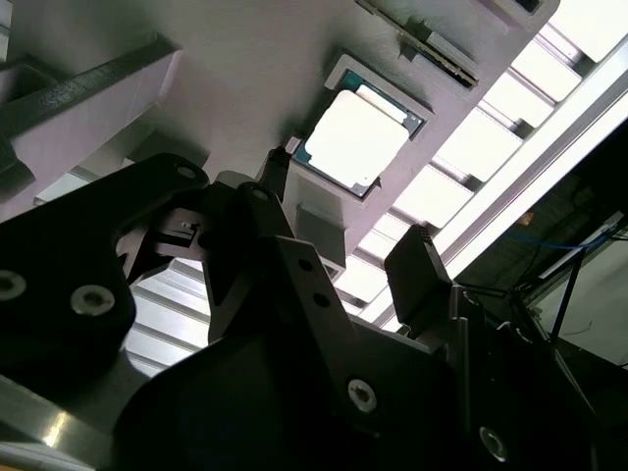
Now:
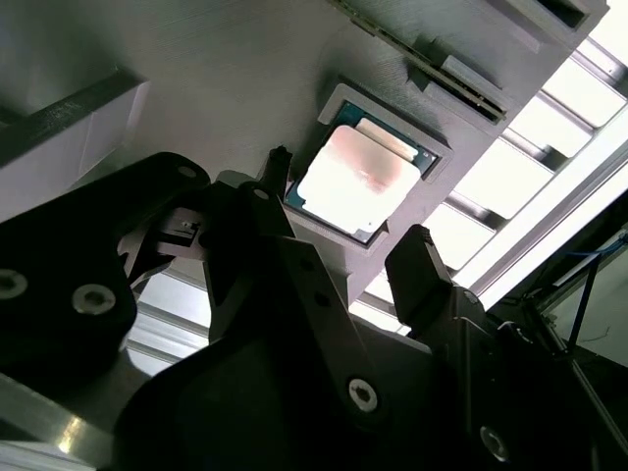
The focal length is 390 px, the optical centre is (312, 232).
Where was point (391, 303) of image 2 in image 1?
[381, 262]
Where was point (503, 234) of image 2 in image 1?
[480, 195]
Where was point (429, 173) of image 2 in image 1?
[416, 134]
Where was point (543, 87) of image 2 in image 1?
[512, 65]
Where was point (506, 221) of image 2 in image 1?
[483, 183]
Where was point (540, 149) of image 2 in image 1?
[512, 121]
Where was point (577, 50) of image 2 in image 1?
[540, 34]
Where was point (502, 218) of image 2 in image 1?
[480, 181]
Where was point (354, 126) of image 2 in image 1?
[355, 91]
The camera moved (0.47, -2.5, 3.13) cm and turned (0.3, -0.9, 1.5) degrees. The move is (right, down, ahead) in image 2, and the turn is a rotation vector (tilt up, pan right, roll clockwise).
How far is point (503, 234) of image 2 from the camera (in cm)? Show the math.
Match in image 1: (480, 195)
Lens distortion: small
Corrected for the turn = (480, 195) rotated by (-0.3, 0.9, -1.5) degrees = (486, 192)
Shift in y = 192 - 234 = -42 px
Pixels from centre = 192 - 232 = -40 px
Depth = (focal length * move down - pixels from centre * move ahead) / shift = (390 * (-2.5) - (-40) * 3.13) / (-42) = (-975 - (-125.2)) / (-42) = -849.8 / (-42) = 20.2 cm
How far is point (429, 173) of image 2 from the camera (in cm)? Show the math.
Match in image 1: (416, 134)
Lens distortion: small
Corrected for the turn = (416, 134) rotated by (-0.3, 0.9, -1.5) degrees = (420, 133)
Shift in y = 133 - 173 = -40 px
Pixels from centre = 133 - 232 = -99 px
Depth = (focal length * move down - pixels from centre * move ahead) / shift = (390 * (-2.5) - (-99) * 3.13) / (-40) = (-975 - (-309.87)) / (-40) = -665.13 / (-40) = 16.6 cm
